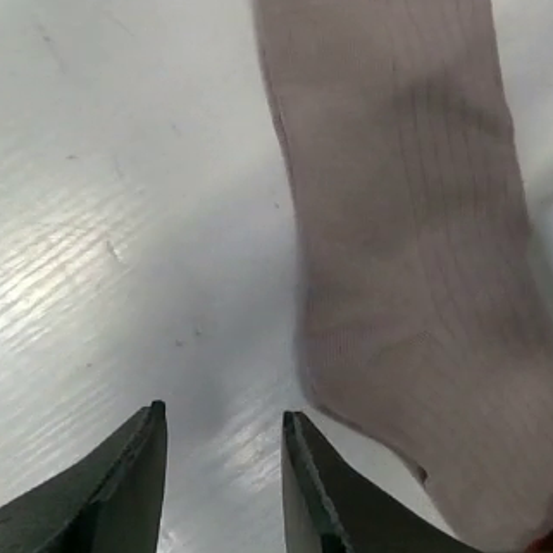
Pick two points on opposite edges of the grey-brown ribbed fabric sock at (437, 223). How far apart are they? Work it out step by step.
Actual size ≈ 8.2 cm
Edges: (304, 262), (523, 199)
Size in the image = √((523 - 304)² + (262 - 199)²) = 228 px
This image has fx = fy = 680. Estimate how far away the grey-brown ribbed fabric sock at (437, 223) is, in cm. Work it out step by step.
Depth = focal length × actual size / size in the image = 680 × 8.2 / 228 = 24.5 cm
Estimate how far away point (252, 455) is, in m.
0.24
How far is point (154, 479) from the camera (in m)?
0.13
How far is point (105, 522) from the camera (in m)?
0.09
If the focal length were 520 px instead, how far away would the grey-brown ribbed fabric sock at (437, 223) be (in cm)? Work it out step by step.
Depth = focal length × actual size / size in the image = 520 × 8.2 / 228 = 18.7 cm
